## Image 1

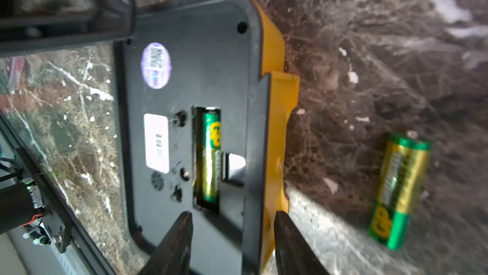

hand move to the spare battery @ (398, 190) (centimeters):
7 right, 3 up, 1 back
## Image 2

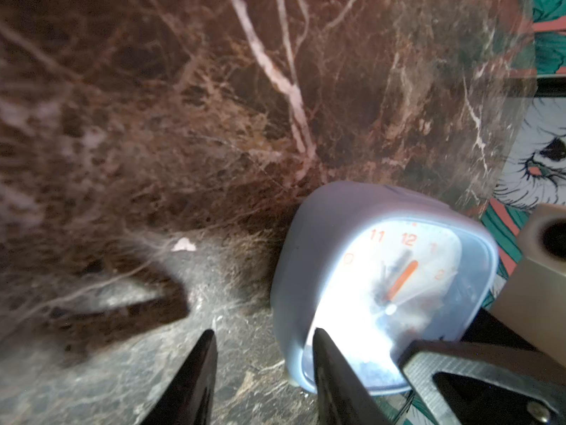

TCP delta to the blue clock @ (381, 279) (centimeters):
6 right, 0 up, 3 forward
